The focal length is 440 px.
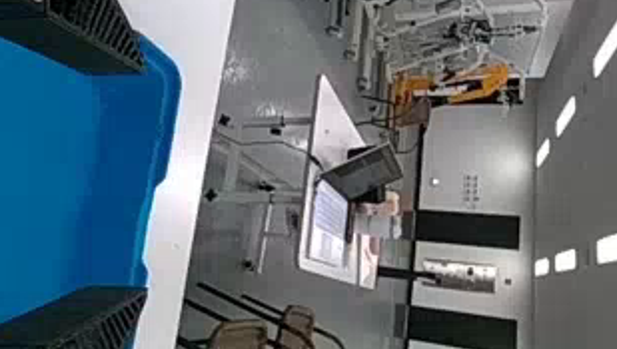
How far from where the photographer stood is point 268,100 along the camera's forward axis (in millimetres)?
2682

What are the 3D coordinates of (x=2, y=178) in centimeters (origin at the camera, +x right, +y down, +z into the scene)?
(-24.6, 0.3, 34.1)

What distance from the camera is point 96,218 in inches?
16.18

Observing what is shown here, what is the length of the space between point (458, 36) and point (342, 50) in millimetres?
1060

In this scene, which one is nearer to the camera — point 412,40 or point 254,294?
point 254,294

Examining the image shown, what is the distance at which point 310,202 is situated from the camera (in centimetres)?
123.4

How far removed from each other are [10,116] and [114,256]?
0.485ft

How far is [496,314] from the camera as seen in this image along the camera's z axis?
7.83 meters

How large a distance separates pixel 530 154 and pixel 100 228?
8447 millimetres

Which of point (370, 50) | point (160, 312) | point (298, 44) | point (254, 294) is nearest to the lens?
point (160, 312)

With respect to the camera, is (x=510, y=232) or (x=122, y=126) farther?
(x=510, y=232)

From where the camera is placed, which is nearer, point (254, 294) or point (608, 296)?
point (254, 294)

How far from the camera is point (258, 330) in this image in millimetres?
1584

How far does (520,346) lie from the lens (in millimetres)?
7750

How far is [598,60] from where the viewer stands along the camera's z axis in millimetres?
5463

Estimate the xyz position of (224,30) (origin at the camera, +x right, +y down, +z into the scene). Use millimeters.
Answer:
(-130, -221, 665)

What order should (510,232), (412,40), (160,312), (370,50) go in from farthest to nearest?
(510,232), (412,40), (370,50), (160,312)

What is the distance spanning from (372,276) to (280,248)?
0.89 metres

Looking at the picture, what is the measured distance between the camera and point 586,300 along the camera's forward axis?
5.52 meters

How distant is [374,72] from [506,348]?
18.913 feet

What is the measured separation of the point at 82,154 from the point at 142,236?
0.327 feet

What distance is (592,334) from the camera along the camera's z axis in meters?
5.20

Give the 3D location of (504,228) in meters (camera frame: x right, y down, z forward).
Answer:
(3.513, 0.974, 7.857)
